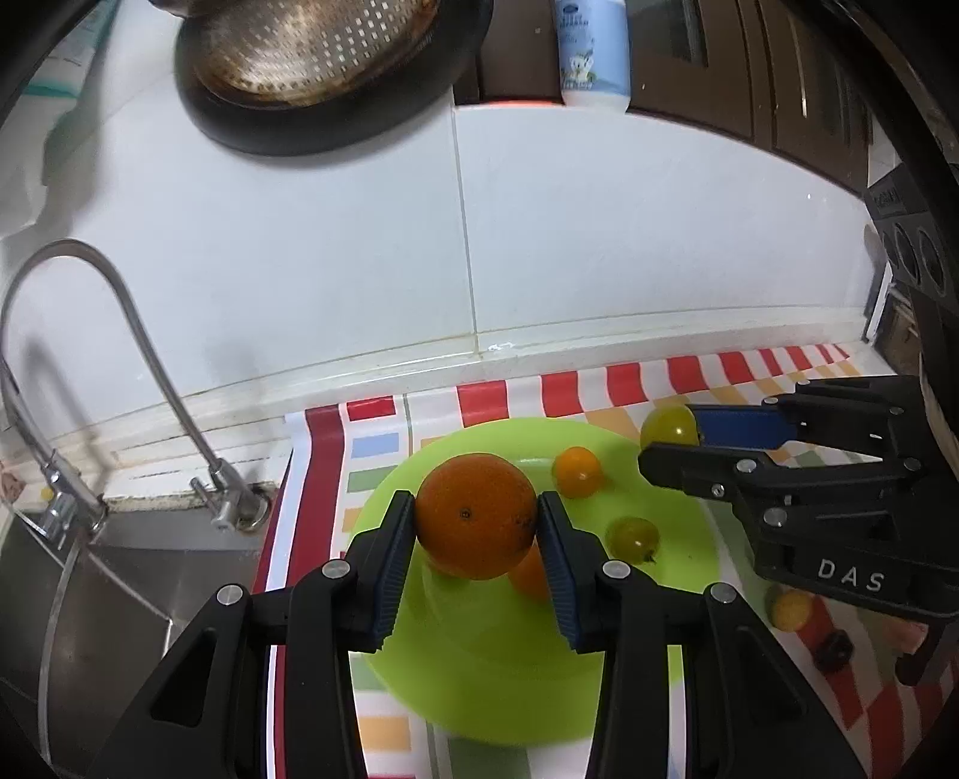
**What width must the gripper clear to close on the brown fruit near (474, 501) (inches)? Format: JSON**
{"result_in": 1.4}

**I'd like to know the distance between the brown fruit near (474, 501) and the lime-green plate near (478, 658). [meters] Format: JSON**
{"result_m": 0.114}

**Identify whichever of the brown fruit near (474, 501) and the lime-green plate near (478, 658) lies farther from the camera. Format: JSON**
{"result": "lime-green plate"}

